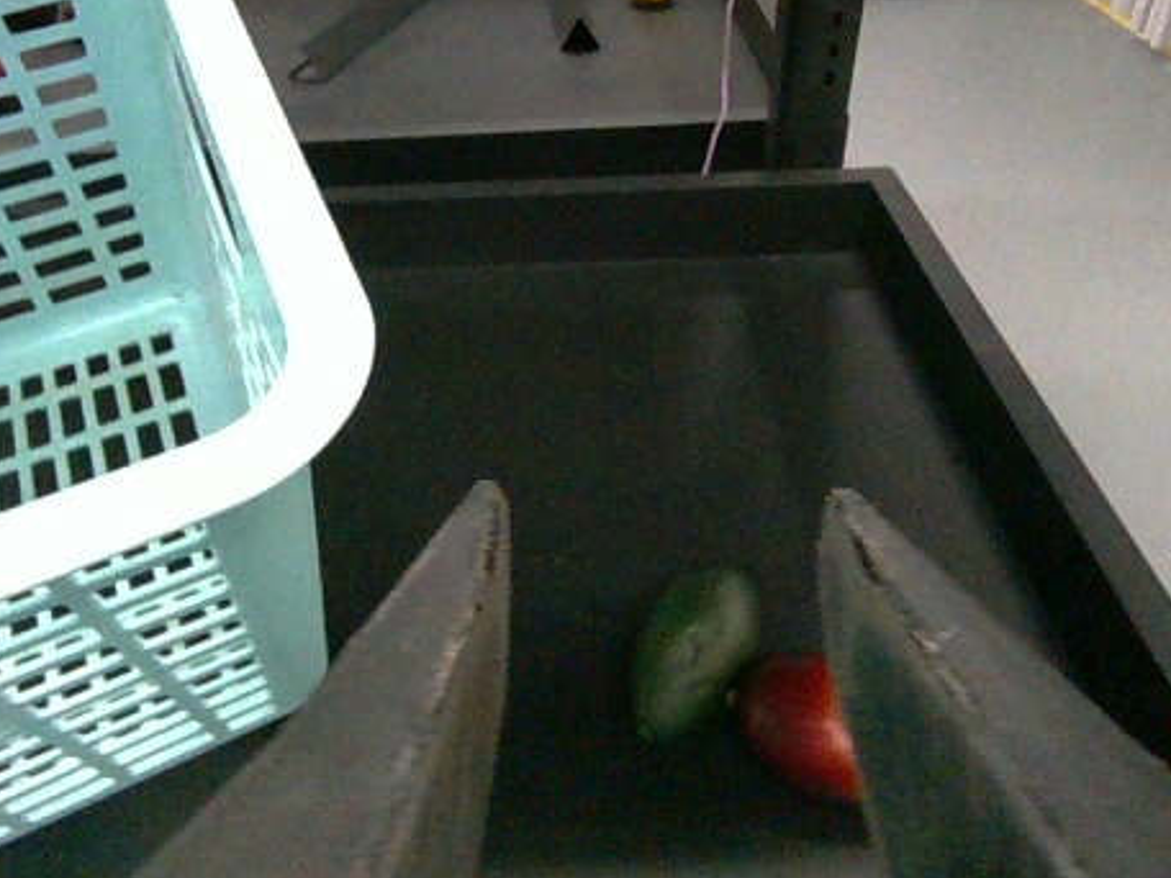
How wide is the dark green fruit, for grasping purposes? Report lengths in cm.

4.9 cm.

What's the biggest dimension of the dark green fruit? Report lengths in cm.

9.0 cm.

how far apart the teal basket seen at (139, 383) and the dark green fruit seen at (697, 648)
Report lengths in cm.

28.7 cm.

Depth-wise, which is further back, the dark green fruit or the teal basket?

The dark green fruit.

